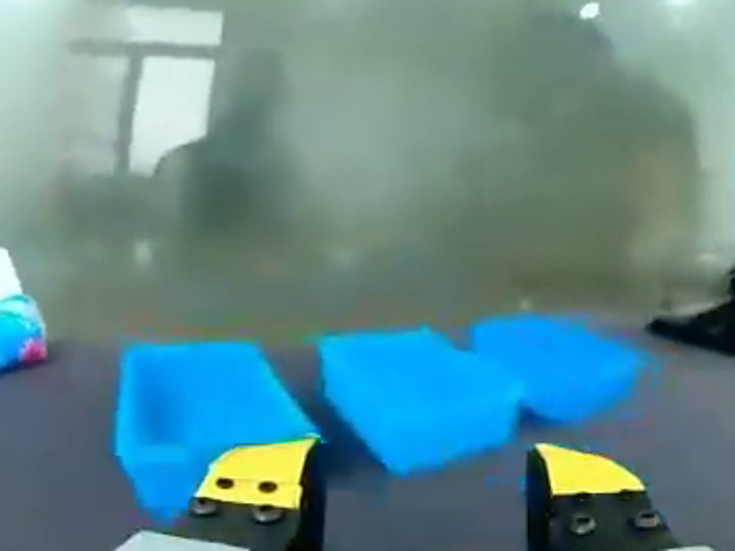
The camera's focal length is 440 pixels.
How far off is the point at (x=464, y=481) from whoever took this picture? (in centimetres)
28 centimetres
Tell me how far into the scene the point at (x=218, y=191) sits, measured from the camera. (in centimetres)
47 centimetres
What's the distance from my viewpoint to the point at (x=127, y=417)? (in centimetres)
24 centimetres
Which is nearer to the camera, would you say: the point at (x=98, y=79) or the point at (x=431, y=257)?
The point at (x=98, y=79)
